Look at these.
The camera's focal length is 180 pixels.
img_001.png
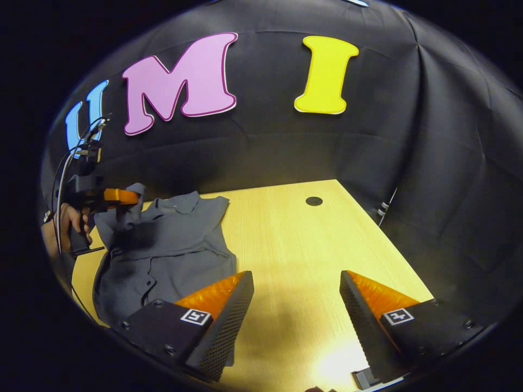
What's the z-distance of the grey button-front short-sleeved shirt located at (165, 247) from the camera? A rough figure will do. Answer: 16 in, roughly.
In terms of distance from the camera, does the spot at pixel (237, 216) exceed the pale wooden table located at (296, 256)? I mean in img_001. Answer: yes
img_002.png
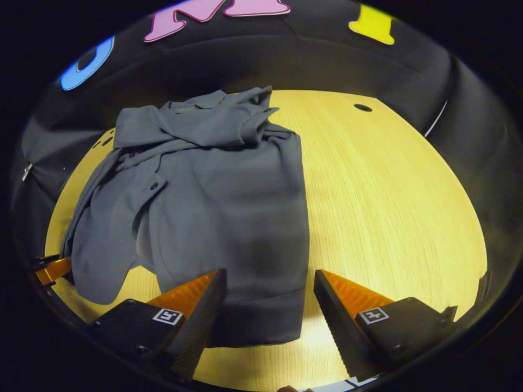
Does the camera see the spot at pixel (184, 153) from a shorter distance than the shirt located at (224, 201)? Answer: no
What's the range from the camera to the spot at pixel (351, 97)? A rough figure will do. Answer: The camera is 17 in from the spot at pixel (351, 97).
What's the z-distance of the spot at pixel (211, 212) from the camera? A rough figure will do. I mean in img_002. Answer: Estimated at 8 in.
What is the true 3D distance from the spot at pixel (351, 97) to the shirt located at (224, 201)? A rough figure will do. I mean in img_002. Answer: About 22 in, straight-line.
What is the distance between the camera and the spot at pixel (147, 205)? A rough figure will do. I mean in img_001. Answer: Approximately 26 in.
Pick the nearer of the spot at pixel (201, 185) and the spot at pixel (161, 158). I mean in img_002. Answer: the spot at pixel (201, 185)
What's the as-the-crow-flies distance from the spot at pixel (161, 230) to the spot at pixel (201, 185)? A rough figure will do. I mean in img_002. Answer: The distance is about 3 in.
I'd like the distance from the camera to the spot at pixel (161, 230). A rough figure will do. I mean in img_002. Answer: The camera is 7 in from the spot at pixel (161, 230).
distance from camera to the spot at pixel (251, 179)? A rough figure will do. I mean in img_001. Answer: I'd estimate 25 in.
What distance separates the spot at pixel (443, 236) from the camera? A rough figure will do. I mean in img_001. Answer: It's roughly 12 in from the lens.
